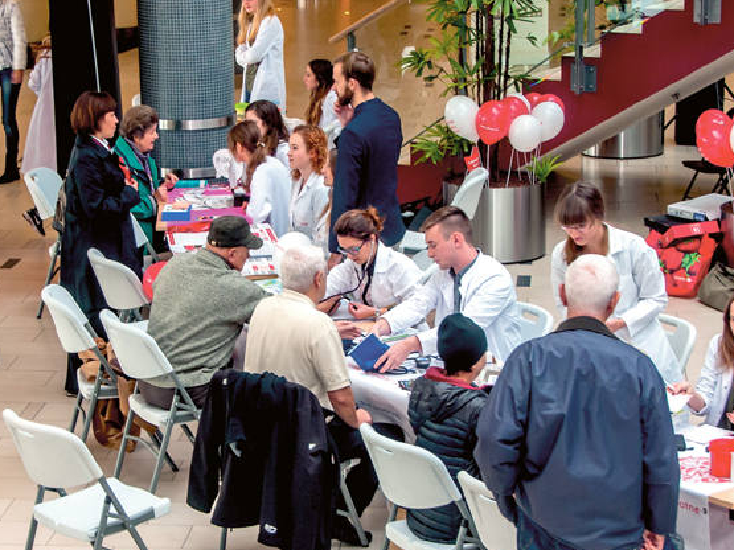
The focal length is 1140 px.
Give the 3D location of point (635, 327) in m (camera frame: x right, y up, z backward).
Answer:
(1.12, -0.22, -4.83)

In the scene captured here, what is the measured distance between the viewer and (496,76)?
27.8 ft

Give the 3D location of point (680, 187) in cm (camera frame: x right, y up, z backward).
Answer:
(276, 77, -1021)

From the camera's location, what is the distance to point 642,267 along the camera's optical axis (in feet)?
16.1

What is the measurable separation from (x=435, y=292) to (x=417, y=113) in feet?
13.6

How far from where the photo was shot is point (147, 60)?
830cm

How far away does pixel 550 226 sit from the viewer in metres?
9.42

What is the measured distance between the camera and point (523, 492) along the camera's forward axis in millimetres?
3298

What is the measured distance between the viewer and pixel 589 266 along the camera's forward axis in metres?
3.30

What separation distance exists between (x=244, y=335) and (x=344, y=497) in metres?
0.95

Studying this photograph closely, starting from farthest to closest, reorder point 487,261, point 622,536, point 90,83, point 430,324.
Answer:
point 90,83 → point 430,324 → point 487,261 → point 622,536

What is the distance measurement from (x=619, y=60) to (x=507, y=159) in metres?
1.10

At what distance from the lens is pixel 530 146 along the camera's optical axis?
787cm

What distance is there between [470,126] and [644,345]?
3.55m

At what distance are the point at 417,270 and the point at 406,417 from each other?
3.63 feet

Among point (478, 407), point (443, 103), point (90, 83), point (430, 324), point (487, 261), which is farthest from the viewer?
point (443, 103)

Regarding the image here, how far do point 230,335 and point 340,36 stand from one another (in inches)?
200

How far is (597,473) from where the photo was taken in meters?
3.11

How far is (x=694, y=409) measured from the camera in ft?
14.2

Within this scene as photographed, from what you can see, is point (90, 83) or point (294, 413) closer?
point (294, 413)

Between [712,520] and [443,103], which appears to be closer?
[712,520]

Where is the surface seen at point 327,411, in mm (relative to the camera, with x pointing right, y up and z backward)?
(-156, -537, -4482)

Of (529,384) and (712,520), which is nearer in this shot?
(529,384)
